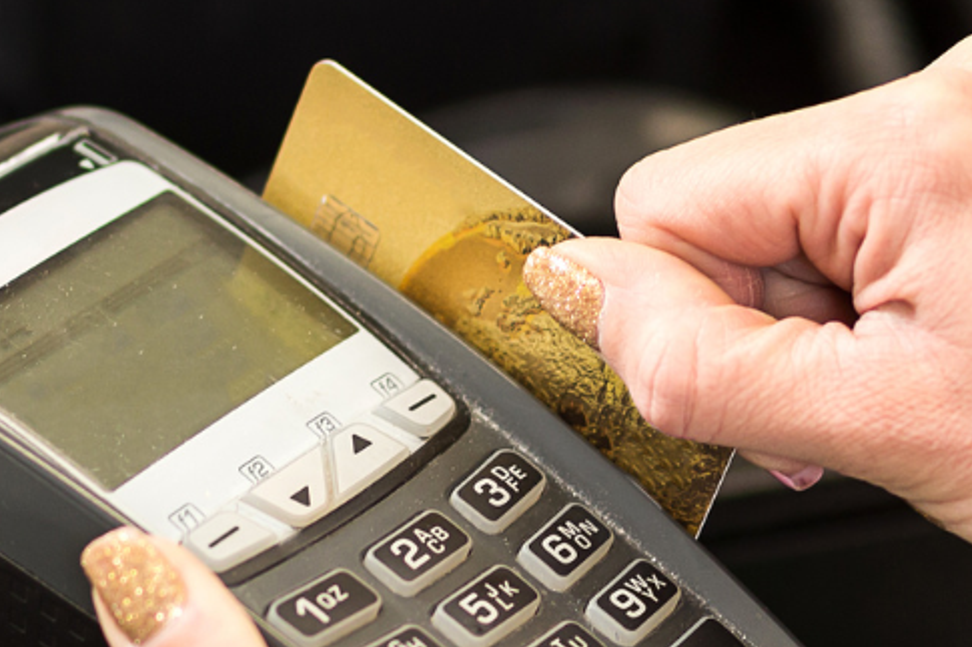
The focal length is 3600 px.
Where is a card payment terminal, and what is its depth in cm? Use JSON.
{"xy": [303, 493], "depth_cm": 47.9}
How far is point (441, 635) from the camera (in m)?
0.47
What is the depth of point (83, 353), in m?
0.48
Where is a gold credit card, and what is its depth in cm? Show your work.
Pixel: (467, 269)
Edge pixels: (299, 105), (710, 505)
Size in pixels = sqrt((710 - 299)**2 + (505 - 105)**2) = 574 px
Actual size ~ 7.9 cm
Depth = focal length * actual size / size in pixels = 3600 * 7.9 / 574 = 49.5 cm
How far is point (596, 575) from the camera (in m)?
0.48
